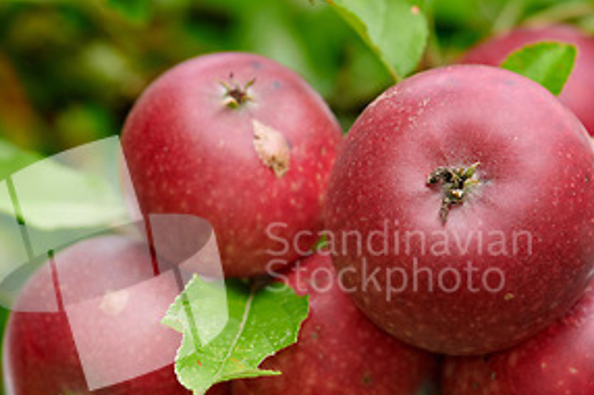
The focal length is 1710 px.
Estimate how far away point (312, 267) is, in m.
0.45
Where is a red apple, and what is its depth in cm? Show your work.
Position in the image: (466, 211)
Opposite edges: (424, 348), (507, 71)
Apparent span = √((507 - 424)² + (348 - 71)²) = 289 px
Real span ≈ 6.9 cm
Distance from the camera = focal length × real span / apparent span = 1710 × 6.9 / 289 = 40.8 cm
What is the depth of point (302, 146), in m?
0.45
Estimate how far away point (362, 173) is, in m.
0.41
